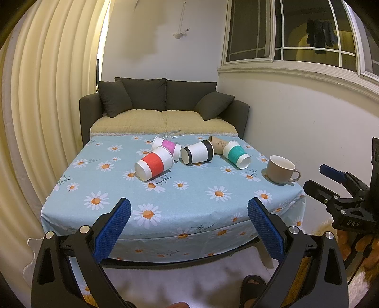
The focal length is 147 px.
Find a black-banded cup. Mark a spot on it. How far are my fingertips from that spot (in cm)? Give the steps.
Where the fingertips would meet: pixel (190, 196), depth ≈ 13.1 cm
Black-banded cup: pixel (198, 152), depth ≈ 46.5 cm
Forward = object depth − fingertip depth = 46.5 − 13.1 = 33.4 cm
Right of the fingertips ≈ 2.5 cm
Down from the fingertips ≈ -5.6 cm
Total distance = √(forward² + right² + down²) = √(33.4² + 2.5² + (-5.6)²) = 34.0 cm
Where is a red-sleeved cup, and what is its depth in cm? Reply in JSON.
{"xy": [154, 166], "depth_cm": 36.8}
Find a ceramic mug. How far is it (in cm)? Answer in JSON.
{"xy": [281, 169], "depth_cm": 39.4}
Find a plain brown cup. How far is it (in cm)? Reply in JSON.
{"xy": [218, 145], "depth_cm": 54.6}
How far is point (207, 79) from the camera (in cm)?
155.5
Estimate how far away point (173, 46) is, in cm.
127.2
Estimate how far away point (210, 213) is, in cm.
30.5
